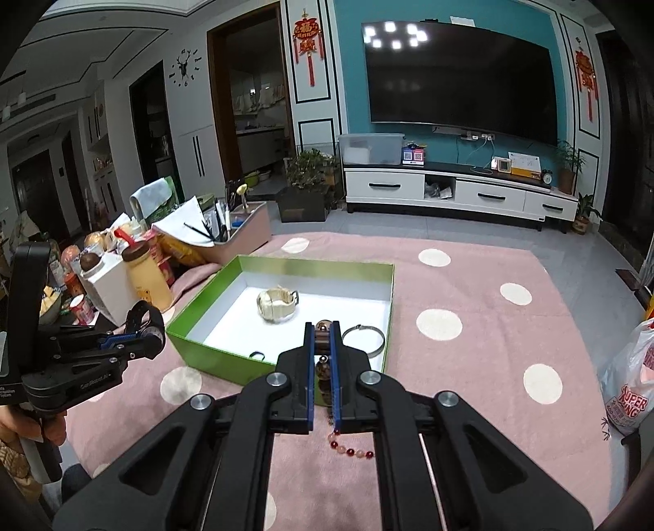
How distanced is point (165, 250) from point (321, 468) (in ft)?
1.731

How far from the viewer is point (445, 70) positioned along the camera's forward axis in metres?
1.322

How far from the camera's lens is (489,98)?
1.306 m

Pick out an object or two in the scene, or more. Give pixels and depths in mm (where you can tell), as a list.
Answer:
- plastic bag [630, 388]
- box [204, 355]: 269 mm

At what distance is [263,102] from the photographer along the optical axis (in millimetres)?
3440

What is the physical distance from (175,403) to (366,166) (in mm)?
1796

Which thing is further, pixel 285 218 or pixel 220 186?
pixel 220 186

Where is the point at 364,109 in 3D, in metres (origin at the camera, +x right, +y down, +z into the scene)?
(0.338, -1.282, 1.764)

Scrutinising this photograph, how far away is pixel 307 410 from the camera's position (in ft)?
0.217

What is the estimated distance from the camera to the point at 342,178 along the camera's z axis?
200.8 centimetres

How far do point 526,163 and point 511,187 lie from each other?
408 mm

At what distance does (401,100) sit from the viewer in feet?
5.210

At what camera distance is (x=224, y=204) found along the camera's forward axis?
0.566 metres

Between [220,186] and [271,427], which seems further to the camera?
[220,186]

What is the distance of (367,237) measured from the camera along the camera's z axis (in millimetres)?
601

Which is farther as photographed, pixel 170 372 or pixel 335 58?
pixel 335 58

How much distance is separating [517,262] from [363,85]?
1884 mm

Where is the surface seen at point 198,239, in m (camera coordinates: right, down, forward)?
(-0.277, -0.058, 0.507)
